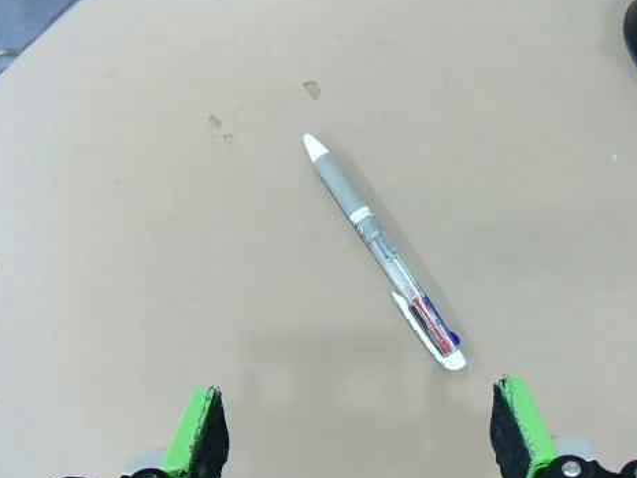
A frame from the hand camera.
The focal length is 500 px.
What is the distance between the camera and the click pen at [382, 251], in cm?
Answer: 24
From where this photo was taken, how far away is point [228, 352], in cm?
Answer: 25
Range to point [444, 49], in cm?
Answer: 26
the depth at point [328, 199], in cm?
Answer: 25
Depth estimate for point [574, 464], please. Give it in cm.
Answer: 9
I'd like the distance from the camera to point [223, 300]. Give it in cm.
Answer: 26
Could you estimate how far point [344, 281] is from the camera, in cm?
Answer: 25
